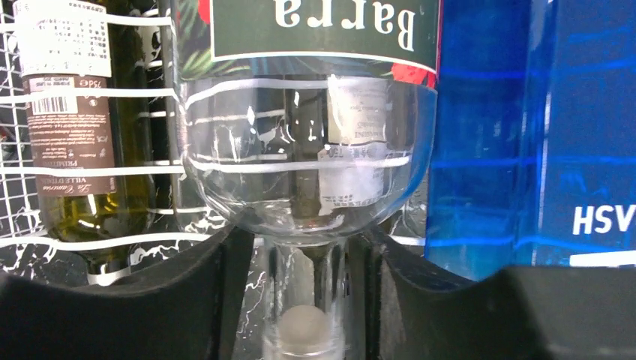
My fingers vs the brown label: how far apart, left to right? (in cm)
left 15.3 centimeters
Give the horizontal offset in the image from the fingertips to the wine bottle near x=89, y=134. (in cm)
left 14.2 centimeters
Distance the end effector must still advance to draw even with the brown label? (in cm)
around 8.4 centimeters
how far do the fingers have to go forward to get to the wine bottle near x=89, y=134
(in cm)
around 8.0 centimeters
